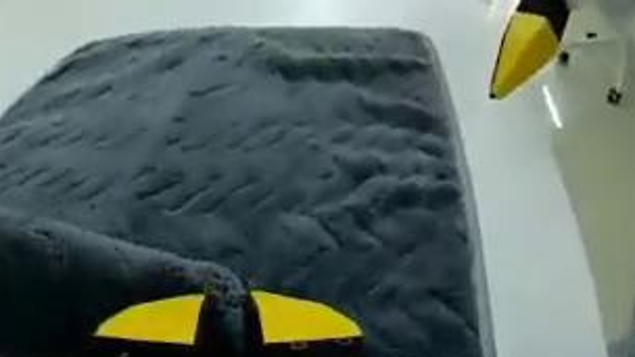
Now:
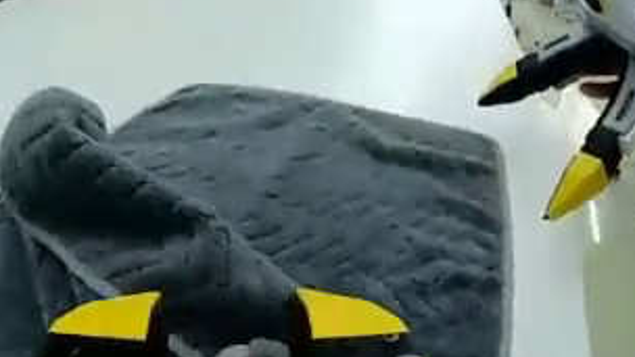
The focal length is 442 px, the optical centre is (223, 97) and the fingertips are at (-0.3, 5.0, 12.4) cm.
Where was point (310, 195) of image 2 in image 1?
[214, 130]
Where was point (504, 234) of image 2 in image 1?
[452, 135]
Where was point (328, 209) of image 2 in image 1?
[237, 143]
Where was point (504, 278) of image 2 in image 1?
[461, 186]
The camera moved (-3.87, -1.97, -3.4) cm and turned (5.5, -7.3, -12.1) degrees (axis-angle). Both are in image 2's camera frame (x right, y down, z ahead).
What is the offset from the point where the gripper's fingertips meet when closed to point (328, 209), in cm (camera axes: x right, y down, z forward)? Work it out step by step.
Same point in image 1: (237, 143)
Lens distortion: too large to triangulate
Depth by eye: about 28.1 cm
Right of the camera: about 7.0 cm
Down from the camera: about 7.4 cm
From the fingertips = (right, down, depth) - fingertips = (7.0, 7.4, 28.1) - (-0.3, 5.0, 12.4) = (7.3, 2.4, 15.7) cm
Between the fingers? no
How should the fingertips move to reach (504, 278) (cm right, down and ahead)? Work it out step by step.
Same point in image 1: (461, 186)
Lens distortion: too large to triangulate
Depth by eye: about 20.7 cm
Right of the camera: about 16.7 cm
Down from the camera: about 10.7 cm
From the fingertips = (right, down, depth) - fingertips = (16.7, 10.7, 20.7) - (-0.3, 5.0, 12.4) = (17.0, 5.7, 8.3) cm
Between the fingers? no
